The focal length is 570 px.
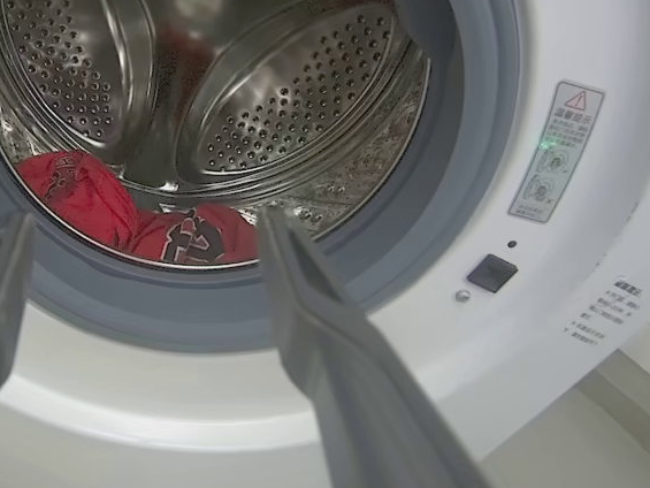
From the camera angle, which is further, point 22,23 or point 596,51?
point 22,23

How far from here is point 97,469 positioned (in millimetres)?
440

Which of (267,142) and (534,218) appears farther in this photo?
(267,142)

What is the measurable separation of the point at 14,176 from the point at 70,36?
30.5 centimetres

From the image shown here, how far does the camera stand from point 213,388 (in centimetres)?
43.2

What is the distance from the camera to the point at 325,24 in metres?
0.673

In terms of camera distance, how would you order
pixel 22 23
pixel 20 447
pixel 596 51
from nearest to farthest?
pixel 596 51 → pixel 20 447 → pixel 22 23

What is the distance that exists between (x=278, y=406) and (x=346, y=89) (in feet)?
1.398

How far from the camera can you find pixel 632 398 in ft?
5.679

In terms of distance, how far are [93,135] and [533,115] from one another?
53.3 centimetres

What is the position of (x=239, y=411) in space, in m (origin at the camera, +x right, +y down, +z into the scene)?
(-0.065, 0.128, 0.446)

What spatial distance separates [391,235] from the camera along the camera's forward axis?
39.0 centimetres

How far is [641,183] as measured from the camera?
36.2 centimetres

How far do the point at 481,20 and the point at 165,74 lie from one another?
0.453 metres

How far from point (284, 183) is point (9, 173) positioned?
0.401 m

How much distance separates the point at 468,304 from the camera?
0.415 m

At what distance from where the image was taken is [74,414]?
41.4cm

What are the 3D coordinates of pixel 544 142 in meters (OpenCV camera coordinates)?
(0.117, -0.058, 0.357)

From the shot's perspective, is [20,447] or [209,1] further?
[209,1]

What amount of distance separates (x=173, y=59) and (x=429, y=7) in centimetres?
39.7

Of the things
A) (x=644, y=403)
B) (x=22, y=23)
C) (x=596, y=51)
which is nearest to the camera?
(x=596, y=51)

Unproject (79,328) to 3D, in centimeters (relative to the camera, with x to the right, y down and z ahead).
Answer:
(-17.2, 6.3, 38.7)

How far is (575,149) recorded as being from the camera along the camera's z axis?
362 mm
